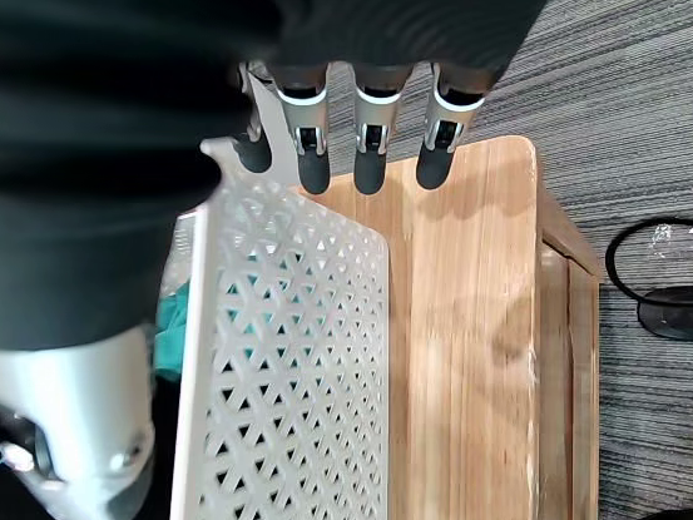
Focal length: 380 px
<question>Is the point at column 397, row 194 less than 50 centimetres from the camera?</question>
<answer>yes</answer>
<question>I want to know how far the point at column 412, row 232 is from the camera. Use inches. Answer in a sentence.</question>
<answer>The point at column 412, row 232 appears at a camera distance of 11.2 inches.</answer>
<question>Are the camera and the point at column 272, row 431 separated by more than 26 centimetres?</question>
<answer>no</answer>
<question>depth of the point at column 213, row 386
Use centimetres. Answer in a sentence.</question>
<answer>The distance from the camera to the point at column 213, row 386 is 14.8 centimetres.</answer>
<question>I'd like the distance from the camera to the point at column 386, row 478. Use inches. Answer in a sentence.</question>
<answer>Along the camera's viewing axis, the point at column 386, row 478 is 10.1 inches out.</answer>
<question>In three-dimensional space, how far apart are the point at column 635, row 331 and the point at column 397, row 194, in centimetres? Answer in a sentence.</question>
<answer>The actual distance between the point at column 635, row 331 and the point at column 397, row 194 is close to 58.0 centimetres.</answer>
